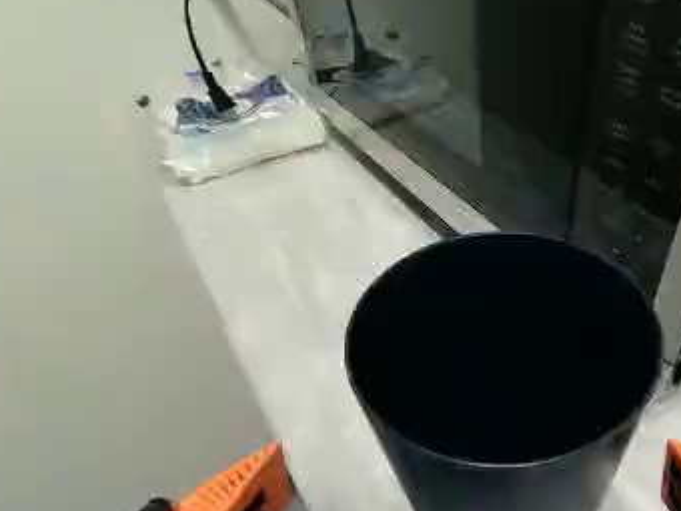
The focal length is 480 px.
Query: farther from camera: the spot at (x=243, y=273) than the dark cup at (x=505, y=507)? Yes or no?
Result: yes
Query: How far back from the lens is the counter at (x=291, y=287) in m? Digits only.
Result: 0.441
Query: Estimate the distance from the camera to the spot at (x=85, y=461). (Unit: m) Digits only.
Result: 0.867
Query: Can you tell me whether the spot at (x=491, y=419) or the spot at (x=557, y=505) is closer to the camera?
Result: spot at (x=557, y=505)
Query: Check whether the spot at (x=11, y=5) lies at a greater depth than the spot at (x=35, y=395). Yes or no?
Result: no
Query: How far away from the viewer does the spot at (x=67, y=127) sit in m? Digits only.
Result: 0.638
